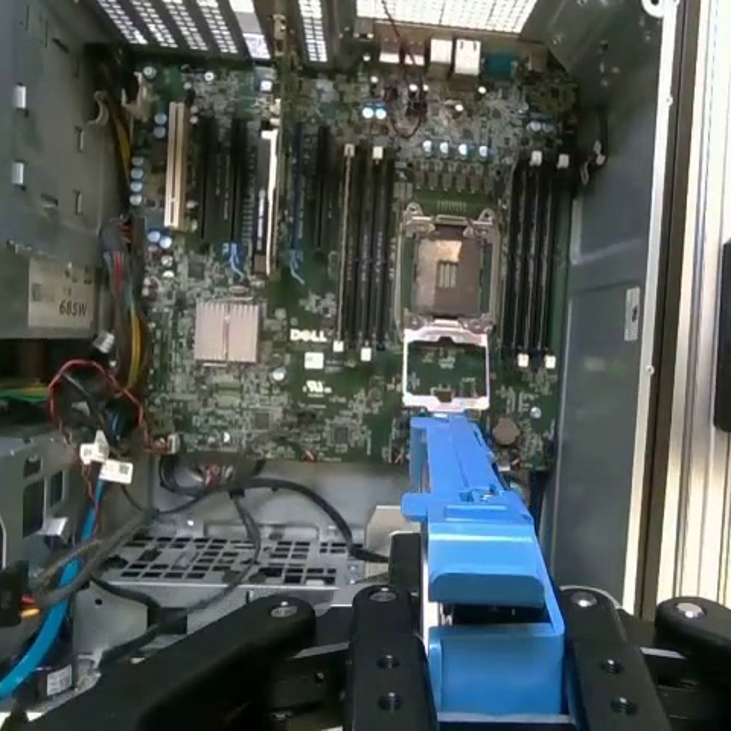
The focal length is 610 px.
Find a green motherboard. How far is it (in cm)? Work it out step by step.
Location: (357, 235)
Endpoints: (146, 260), (563, 271)
Size in pixels = √((563 - 146)² + (271 - 260)²) = 417 px
True size ≈ 31.1 cm
Distance from the camera = focal length · true size / size in pixels = 610 · 31.1 / 417 = 45.5 cm
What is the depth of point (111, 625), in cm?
36.6
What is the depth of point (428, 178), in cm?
44.6
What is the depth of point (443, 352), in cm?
45.8
